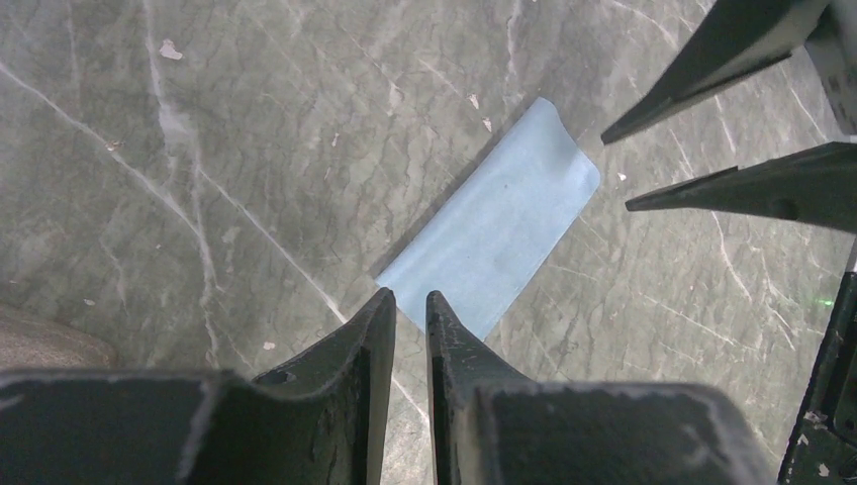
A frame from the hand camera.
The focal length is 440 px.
how much to nudge the hand left or right for the light blue cloth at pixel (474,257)
A) 1.2 inches left
B) 1.2 inches right
B) 1.2 inches right
How far does the TCP still need to travel forward to reach the level of the light blue cloth?
A) 2.5 inches
B) 0.8 inches
C) 1.4 inches
A) 2.5 inches
